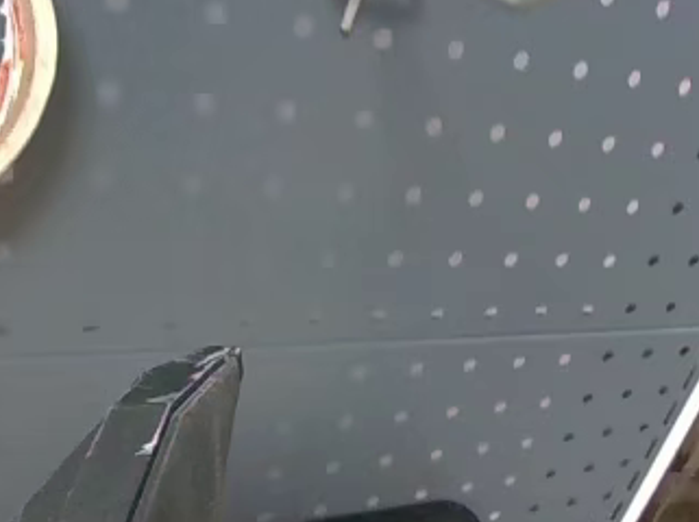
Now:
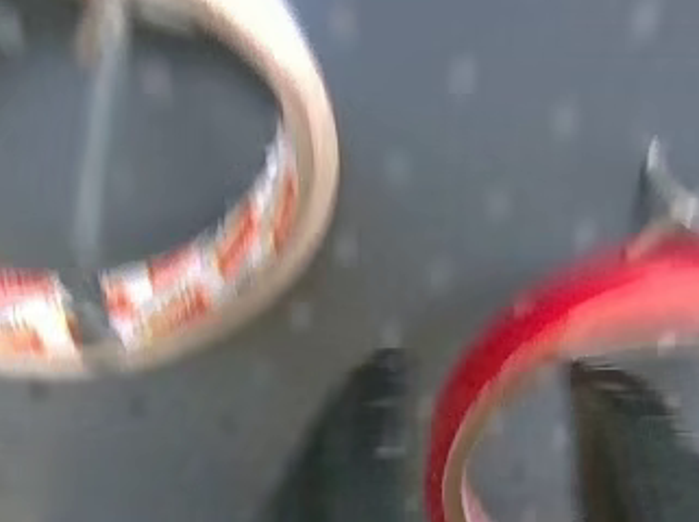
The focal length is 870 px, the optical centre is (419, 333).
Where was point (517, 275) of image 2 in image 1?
[268, 83]
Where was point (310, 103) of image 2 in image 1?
out of view
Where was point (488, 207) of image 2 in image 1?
[210, 19]
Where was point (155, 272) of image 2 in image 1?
out of view
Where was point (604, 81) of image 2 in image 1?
out of view
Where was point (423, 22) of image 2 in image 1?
out of view
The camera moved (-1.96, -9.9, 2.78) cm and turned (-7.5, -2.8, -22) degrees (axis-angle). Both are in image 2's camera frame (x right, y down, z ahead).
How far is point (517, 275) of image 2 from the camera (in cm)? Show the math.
In image 1: (268, 83)
Lens distortion: small
With the camera's turn undone = (268, 83) rotated by (7.5, 2.8, 22) degrees = (435, -75)
Disparity in y = -75 − 275 = -350 px
Pixels from centre = -75 − 333 = -408 px
Depth = (focal length × move down − pixels from centre × move ahead) / disparity = (870 × (-9.9) − (-408) × 2.78) / (-350) = (-8613 − (-1134.24)) / (-350) = -7478.76 / (-350) = 21.4 cm
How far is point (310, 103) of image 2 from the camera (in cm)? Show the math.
In image 1: out of view, so can't triangulate
Depth ≈ 14.4 cm
